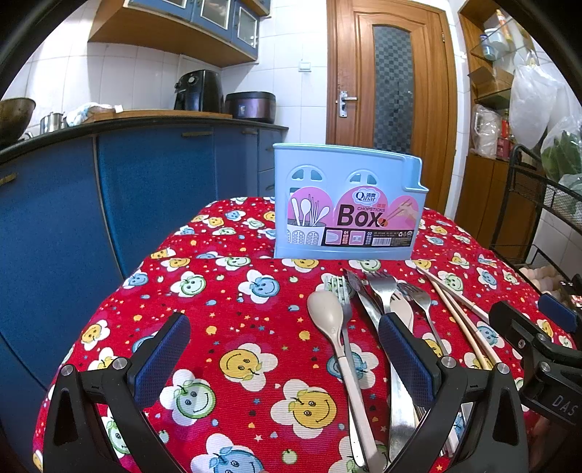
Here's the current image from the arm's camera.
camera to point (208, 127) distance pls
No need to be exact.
674 millimetres
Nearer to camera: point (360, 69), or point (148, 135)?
point (148, 135)
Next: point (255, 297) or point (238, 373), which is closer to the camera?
point (238, 373)
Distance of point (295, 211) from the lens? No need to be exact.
245 millimetres
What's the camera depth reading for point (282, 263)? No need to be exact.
243 millimetres
